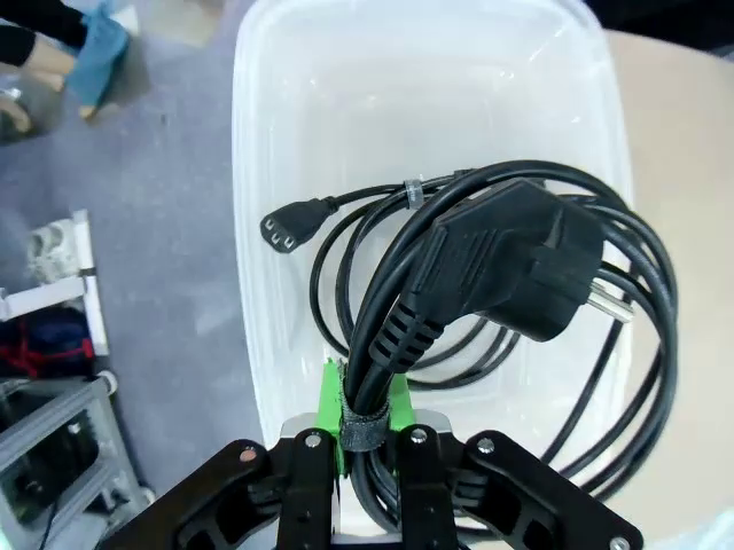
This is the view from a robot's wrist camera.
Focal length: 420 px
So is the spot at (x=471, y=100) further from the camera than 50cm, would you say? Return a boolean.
False
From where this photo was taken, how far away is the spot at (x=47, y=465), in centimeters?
92
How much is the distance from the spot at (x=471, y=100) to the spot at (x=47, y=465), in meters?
1.43
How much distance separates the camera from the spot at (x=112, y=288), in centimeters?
120
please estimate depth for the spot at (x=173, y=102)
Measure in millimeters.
1116
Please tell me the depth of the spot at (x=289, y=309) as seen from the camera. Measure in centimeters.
30
